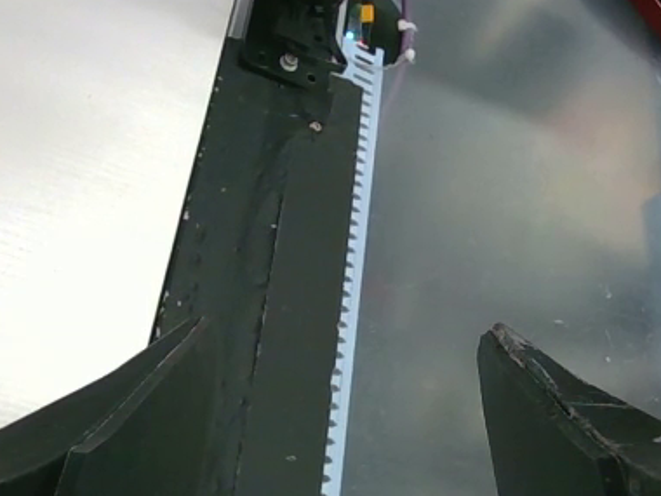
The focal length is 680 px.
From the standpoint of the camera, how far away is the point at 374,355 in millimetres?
450

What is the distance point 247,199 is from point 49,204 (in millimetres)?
122

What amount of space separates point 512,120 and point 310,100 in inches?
8.23

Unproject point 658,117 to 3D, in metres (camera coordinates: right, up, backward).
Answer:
(0.361, 0.144, -0.740)

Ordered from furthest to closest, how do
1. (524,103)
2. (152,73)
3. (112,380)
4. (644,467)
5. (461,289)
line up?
(524,103) > (461,289) > (152,73) > (112,380) > (644,467)

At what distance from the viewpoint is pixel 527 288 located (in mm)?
543

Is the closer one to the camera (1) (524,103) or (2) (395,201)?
(2) (395,201)

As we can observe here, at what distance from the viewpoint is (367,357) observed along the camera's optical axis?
1.467 ft

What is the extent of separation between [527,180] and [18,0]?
415 mm

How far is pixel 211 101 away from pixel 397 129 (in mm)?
152

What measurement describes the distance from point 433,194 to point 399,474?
216mm

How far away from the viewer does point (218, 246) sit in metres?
0.425

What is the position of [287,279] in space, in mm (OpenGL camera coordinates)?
(-27, -20, -439)

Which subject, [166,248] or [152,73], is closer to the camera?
[166,248]

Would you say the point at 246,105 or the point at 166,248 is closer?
the point at 166,248

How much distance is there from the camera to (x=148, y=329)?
0.386m

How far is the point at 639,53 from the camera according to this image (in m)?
0.771

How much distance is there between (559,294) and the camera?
556 mm

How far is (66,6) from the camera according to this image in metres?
0.438

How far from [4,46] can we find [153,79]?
9.0 centimetres

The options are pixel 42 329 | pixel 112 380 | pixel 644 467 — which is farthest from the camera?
pixel 42 329

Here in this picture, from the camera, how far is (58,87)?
1.360ft

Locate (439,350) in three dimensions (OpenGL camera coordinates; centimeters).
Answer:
(7.6, -7.2, -47.6)
